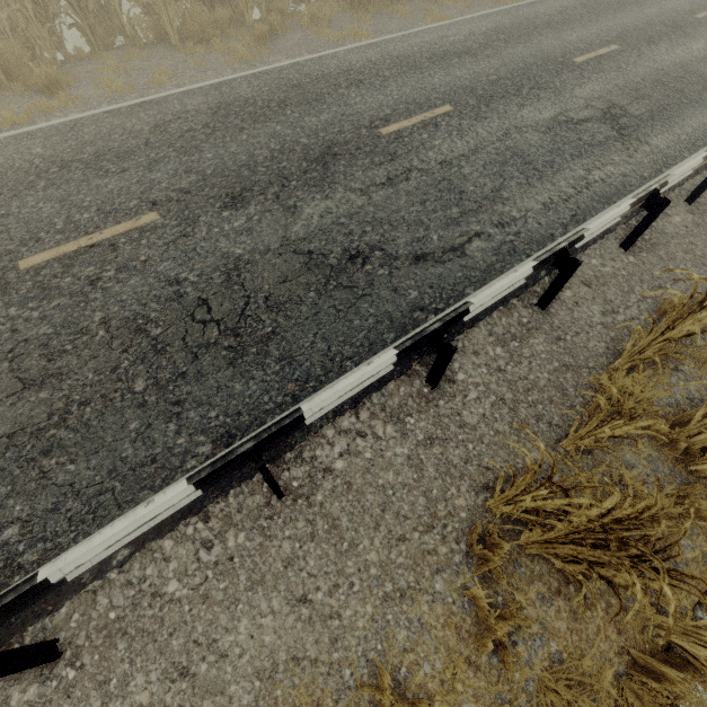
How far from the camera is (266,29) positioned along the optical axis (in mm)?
8631

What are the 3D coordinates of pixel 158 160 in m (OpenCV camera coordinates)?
(-3.14, -3.11, 5.79)

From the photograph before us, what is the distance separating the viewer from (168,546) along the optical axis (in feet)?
10.6

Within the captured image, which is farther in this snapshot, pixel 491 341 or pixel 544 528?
pixel 491 341

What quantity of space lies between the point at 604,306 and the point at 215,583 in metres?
5.64

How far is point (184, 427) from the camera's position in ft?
11.9

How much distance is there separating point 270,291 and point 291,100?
4840 mm

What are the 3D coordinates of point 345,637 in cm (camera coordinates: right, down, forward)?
(-6, 233, 298)

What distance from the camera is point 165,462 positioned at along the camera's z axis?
346 cm

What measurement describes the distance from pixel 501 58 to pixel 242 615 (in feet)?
37.5

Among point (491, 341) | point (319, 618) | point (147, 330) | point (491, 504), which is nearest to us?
point (319, 618)

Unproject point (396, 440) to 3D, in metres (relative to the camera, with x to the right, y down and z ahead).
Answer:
(0.46, 0.92, 3.85)

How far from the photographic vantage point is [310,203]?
538 centimetres

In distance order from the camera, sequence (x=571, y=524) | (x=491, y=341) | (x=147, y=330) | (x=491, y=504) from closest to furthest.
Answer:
(x=571, y=524), (x=491, y=504), (x=147, y=330), (x=491, y=341)

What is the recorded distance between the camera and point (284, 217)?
520 cm

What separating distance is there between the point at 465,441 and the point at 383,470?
94 cm

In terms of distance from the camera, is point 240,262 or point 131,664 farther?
point 240,262

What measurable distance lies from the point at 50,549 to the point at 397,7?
14174 millimetres

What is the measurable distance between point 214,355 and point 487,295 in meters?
3.05

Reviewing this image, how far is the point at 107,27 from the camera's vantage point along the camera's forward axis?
864 centimetres

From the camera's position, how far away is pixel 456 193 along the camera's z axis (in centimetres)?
571

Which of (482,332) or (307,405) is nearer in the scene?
(307,405)

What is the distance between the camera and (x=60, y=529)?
3132 millimetres
